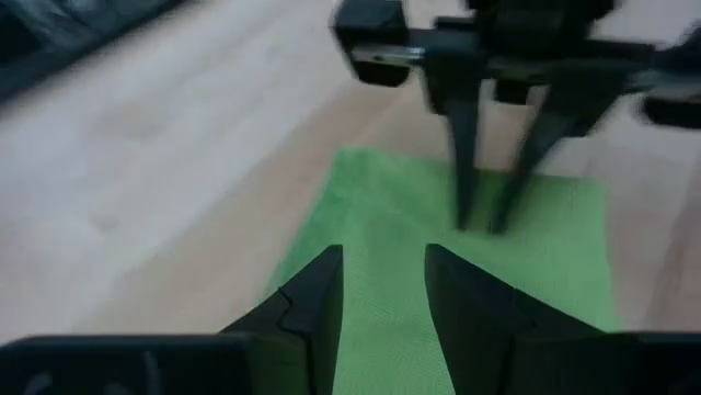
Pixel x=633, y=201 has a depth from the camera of twenty centimetres.
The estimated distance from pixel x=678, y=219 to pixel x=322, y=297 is twenty-one centimetres.
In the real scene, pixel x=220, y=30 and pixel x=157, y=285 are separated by thirty-two centimetres, point to point.
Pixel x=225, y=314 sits twenty centimetres from the camera.
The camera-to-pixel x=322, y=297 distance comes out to seven centimetres.
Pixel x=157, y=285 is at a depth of twenty-one centimetres.
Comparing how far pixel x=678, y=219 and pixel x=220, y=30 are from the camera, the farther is pixel x=220, y=30.
